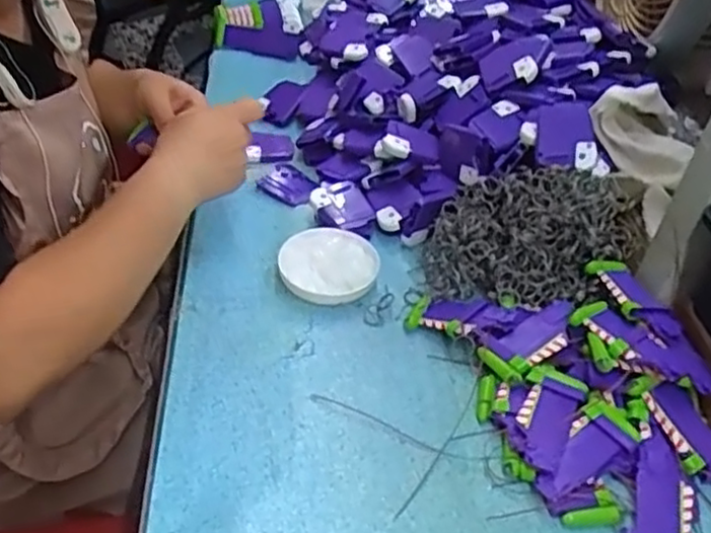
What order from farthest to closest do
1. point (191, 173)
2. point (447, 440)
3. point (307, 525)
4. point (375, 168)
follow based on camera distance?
1. point (375, 168)
2. point (191, 173)
3. point (447, 440)
4. point (307, 525)

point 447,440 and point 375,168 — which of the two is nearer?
point 447,440

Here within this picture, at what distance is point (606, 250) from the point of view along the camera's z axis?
0.649 metres

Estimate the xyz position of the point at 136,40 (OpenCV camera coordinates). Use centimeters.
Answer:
(-39.3, -40.7, 126.6)

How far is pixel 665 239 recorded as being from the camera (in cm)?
59.3

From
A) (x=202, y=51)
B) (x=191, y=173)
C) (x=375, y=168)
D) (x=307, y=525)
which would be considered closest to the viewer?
(x=307, y=525)

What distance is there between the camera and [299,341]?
1.979 feet

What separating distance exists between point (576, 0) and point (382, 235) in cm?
39.9

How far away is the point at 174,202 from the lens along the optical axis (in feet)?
1.925

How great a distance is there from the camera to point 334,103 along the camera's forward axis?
0.820 metres

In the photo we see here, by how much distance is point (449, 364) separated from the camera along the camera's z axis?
59.5 centimetres

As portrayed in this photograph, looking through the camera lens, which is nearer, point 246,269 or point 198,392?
point 198,392

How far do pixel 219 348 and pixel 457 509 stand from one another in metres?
0.231

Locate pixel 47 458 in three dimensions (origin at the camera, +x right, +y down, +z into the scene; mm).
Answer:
(-300, 187, 683)

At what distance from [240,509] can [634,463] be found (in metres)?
0.281

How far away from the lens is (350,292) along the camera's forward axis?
628 mm

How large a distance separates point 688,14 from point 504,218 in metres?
0.355

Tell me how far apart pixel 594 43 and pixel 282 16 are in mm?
427

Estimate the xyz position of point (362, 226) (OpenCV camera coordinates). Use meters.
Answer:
(0.007, -0.040, 0.707)

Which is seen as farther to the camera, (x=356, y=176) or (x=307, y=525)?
(x=356, y=176)

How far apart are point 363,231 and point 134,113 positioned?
0.290 metres

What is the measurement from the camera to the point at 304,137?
2.664 feet

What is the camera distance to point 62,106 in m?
0.634
